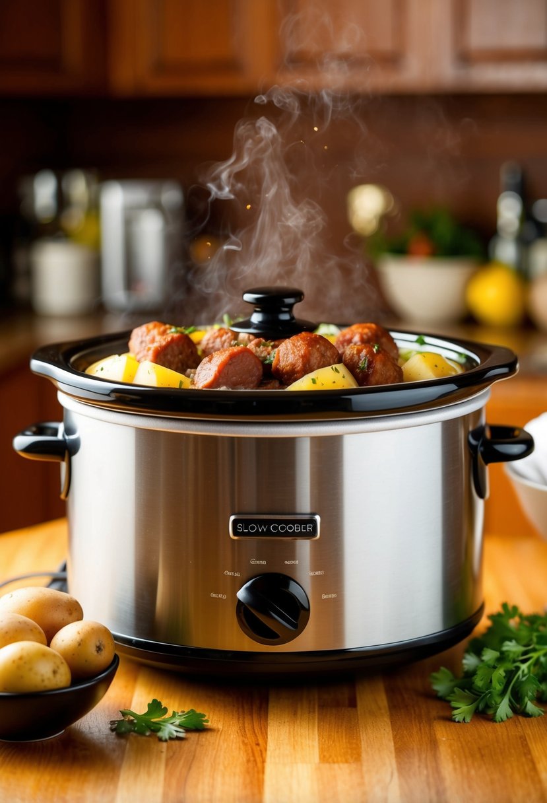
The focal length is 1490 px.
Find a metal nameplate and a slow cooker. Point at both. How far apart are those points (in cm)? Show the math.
Metal nameplate: at (274, 526), depth: about 105.0 cm
Slow cooker: at (274, 508), depth: about 105.0 cm
Offset in the image plane: about 1.2 cm
Depth offset = 105.0 - 105.0 = 0.0 cm
Total distance = sqrt(offset in the image plane^2 + depth offset^2) = sqrt(1.2^2 + 0.0^2) = 1.2 cm
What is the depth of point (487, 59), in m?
2.542
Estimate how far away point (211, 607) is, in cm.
107.4
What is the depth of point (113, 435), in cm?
109.1
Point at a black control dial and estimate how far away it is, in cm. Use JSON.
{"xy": [272, 609], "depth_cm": 105.1}
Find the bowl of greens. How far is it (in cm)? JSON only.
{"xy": [427, 268], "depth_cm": 265.2}
